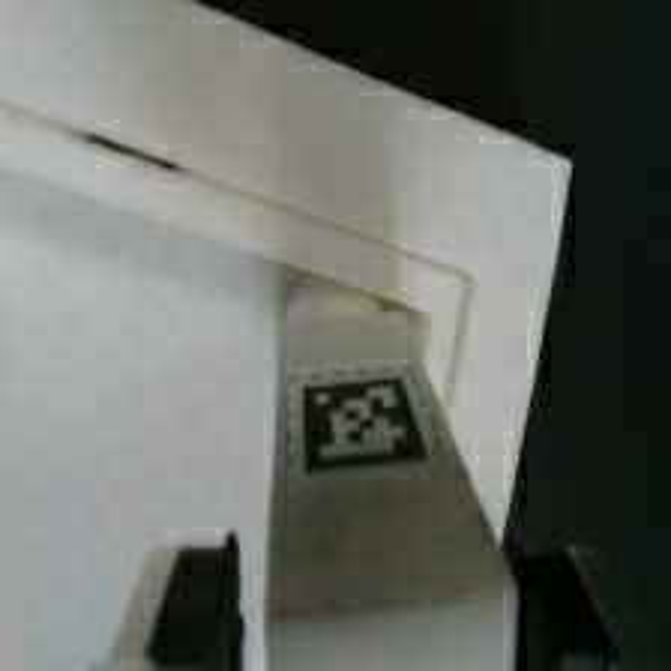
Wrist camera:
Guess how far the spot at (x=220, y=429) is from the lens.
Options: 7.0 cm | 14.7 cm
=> 14.7 cm
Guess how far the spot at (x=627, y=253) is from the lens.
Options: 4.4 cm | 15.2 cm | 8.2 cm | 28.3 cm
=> 15.2 cm
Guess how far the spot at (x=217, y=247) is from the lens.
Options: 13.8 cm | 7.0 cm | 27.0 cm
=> 13.8 cm
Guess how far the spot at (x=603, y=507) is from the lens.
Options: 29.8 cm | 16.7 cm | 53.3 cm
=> 16.7 cm
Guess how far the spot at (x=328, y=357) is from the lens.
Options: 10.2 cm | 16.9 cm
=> 10.2 cm
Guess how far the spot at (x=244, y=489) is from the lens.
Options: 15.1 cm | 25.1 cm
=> 15.1 cm
